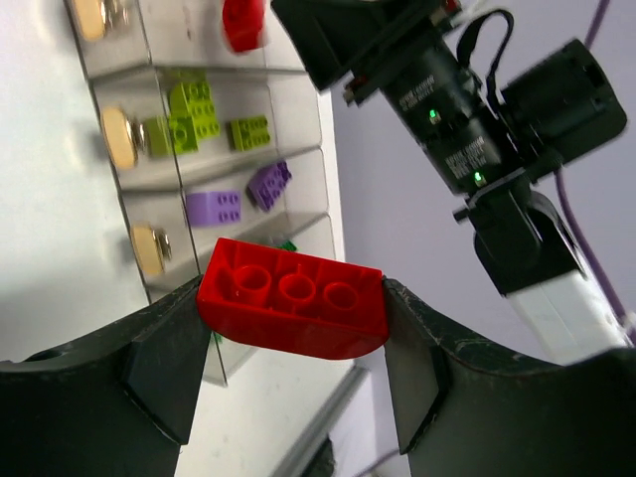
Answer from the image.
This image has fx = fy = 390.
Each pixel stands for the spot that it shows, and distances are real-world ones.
How far would I have to move to get from the point at 350,301 to the point at 308,206 in a straight line? Round it. -> 35 cm
At what distance from the camera does the point at 308,206 appear? Round it. -> 48 cm
From the viewpoint of this shot, is the point at 352,270 under 20 cm away? (yes/no) -> yes
Say the depth of the point at 350,301. Round it. -> 13 cm
Give the depth of the point at 189,254 relative to the camera. Round it. -> 28 cm
In this picture, how far from the camera is the point at 496,226? Round it. -> 28 cm
